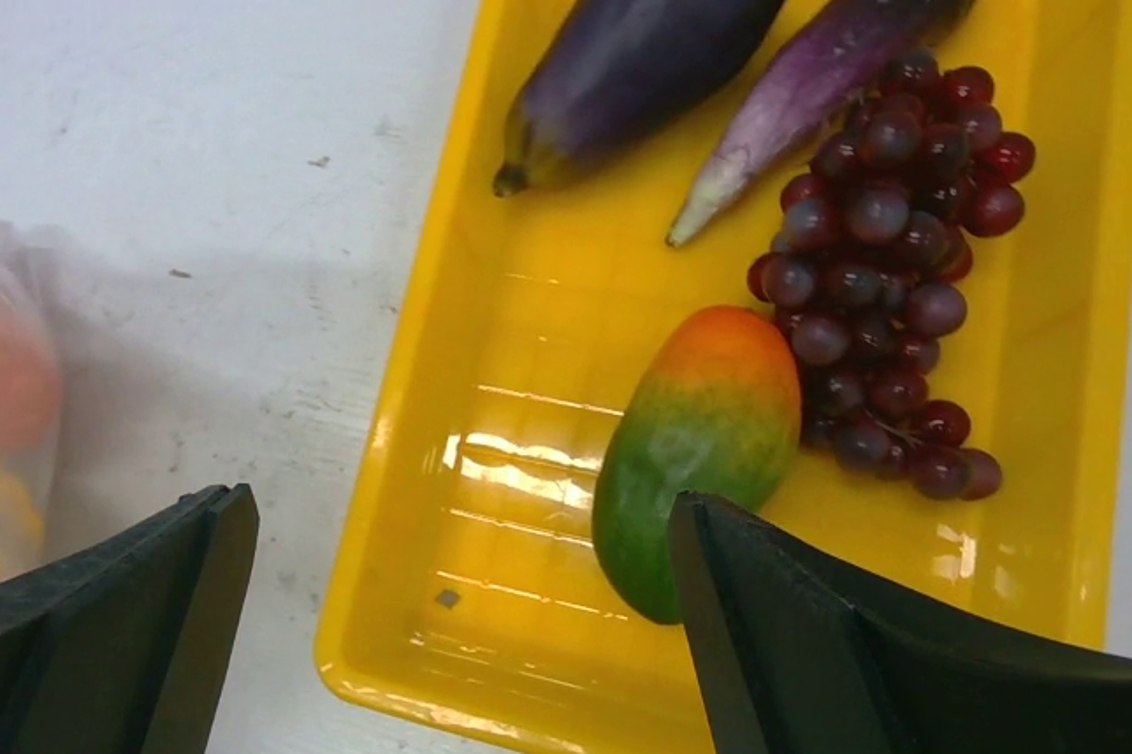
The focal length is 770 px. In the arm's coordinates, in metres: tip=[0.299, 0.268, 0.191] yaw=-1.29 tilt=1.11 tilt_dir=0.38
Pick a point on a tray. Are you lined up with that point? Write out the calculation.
Tray: pixel (1124, 253)
Going straight down, the gripper lands at: (555, 547)
Error right in the picture ≈ 0.198 m
Error up in the picture ≈ 0.090 m
Picture right, in the arm's axes = (cos(yaw), sin(yaw)) = (cos(-1.29), sin(-1.29)) = (0.277, -0.961)
Picture up, in the arm's axes = (-sin(yaw), cos(yaw)) = (0.961, 0.277)
Move = error right * picture right + error up * picture up = 0.198 * (0.277, -0.961) + 0.090 * (0.961, 0.277) = (0.141, -0.165) m
New position = tip + move = (0.299, 0.268) + (0.141, -0.165) = (0.440, 0.103) m
Length of the move = sqrt(0.141^2 + (-0.165)^2) = 0.217 m
Lined up (within 0.02 m)? 0.217 >= 0.02, so no
